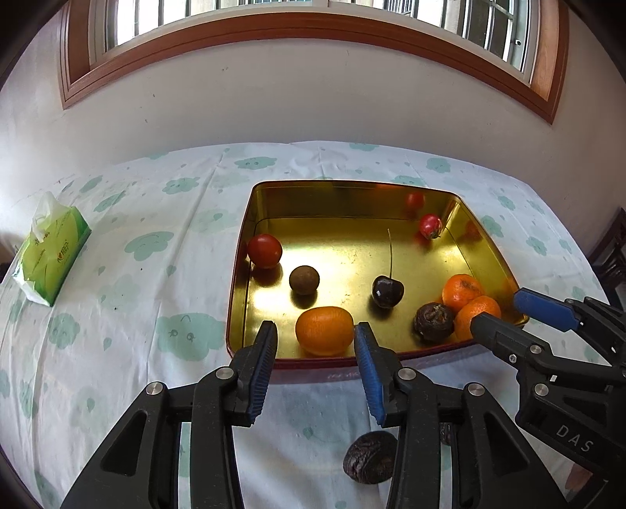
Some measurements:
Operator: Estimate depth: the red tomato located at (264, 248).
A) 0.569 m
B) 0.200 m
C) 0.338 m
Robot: B
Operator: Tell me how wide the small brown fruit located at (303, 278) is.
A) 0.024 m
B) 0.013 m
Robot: A
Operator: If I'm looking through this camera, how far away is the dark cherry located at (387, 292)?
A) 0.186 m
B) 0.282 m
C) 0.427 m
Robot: A
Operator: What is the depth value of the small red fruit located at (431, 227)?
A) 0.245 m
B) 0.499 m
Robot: A
